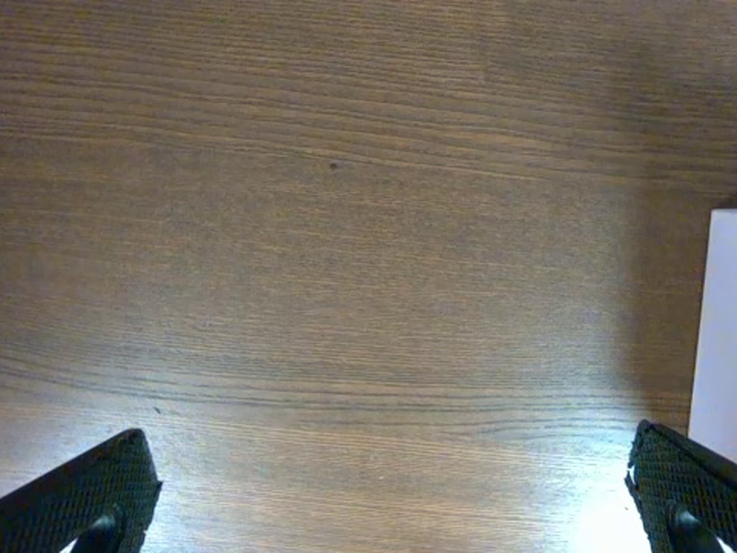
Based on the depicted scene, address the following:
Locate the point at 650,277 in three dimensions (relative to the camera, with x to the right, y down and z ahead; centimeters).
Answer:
(17.3, 0.0, 29.5)

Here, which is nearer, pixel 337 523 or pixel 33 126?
pixel 33 126

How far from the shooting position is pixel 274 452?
0.341 m

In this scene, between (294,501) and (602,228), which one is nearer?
(602,228)

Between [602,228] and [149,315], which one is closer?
[602,228]

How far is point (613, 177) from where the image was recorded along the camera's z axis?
0.934 ft

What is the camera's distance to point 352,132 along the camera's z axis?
0.960 feet

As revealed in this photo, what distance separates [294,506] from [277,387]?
0.089 meters

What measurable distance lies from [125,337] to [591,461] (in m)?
0.319

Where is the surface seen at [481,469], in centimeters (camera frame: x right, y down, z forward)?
(7.6, 13.0, 33.1)

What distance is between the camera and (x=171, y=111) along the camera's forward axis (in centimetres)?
29.9

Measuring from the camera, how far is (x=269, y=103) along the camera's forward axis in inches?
11.55

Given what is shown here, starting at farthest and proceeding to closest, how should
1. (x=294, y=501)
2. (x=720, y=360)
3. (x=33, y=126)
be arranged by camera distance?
(x=294, y=501) > (x=33, y=126) > (x=720, y=360)

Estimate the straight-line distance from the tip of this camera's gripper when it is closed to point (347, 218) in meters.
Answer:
0.220

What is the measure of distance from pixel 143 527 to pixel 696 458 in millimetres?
97

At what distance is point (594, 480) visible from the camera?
326mm

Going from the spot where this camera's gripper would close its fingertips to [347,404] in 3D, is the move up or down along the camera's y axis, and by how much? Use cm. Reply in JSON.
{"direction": "down", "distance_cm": 5.0}

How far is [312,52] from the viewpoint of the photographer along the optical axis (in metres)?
0.286

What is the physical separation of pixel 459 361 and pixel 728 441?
0.520 ft

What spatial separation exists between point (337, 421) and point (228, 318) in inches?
3.85

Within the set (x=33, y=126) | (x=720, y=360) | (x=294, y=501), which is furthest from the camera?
(x=294, y=501)

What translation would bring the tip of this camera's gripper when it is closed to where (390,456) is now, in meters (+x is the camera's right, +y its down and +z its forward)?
(0.010, 0.088, 0.240)

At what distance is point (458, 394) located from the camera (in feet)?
1.054

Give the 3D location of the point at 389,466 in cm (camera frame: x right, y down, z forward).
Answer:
(1.4, 12.8, 33.7)

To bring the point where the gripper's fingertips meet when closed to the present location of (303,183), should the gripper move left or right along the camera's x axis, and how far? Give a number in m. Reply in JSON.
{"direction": "left", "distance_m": 0.044}

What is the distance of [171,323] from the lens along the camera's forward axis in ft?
1.074

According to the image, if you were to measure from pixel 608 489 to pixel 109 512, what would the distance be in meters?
0.336
